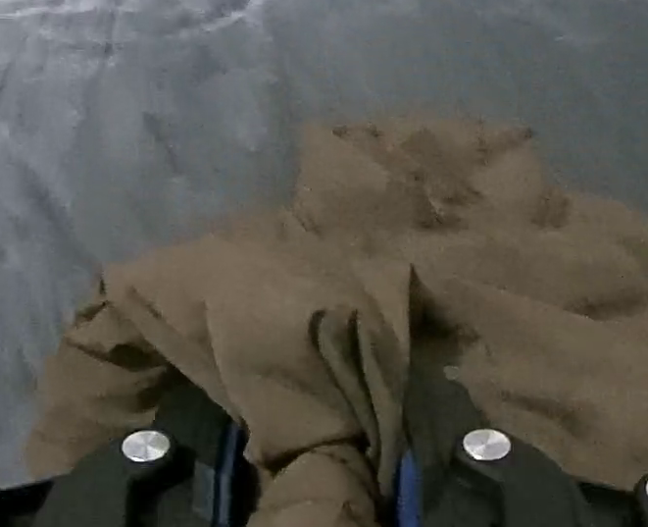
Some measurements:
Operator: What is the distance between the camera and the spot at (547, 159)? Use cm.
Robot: 53.9 centimetres
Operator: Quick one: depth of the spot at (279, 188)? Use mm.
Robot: 470 millimetres
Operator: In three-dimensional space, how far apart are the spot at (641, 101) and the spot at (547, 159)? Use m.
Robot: 0.225 metres
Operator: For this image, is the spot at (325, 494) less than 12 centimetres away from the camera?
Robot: Yes
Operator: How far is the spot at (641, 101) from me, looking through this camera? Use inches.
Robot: 25.4 inches
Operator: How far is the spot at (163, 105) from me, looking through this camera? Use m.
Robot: 0.531 metres
